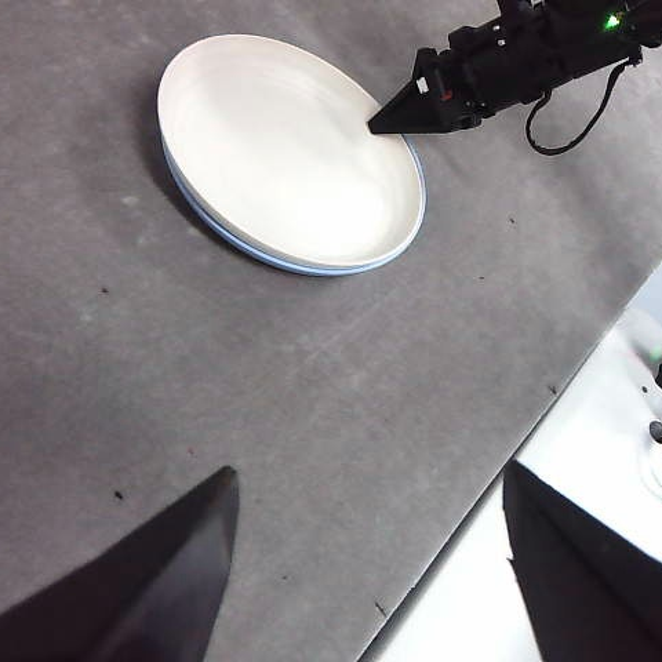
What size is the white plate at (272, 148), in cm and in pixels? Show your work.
Actual span ≈ 20.8 cm
Edge pixels: (169, 65), (404, 248)
Span in pixels = √((404 − 169)² + (248 − 65)²) = 298 px
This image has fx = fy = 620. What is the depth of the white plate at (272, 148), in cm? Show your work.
Distance = focal length × actual span / span in pixels = 620 × 20.8 / 298 = 43.3 cm
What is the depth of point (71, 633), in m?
0.070
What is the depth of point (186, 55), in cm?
44.8
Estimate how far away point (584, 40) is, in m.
0.424
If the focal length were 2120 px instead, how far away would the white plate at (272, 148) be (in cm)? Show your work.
Distance = focal length × actual span / span in pixels = 2120 × 20.8 / 298 = 148.0 cm
